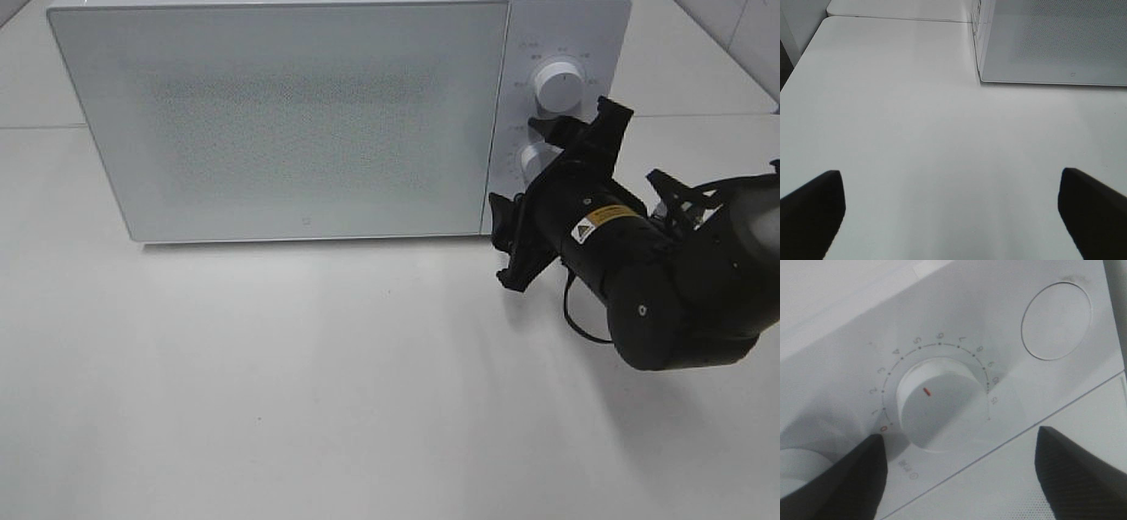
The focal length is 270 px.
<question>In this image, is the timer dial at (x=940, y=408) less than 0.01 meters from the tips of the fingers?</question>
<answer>No</answer>
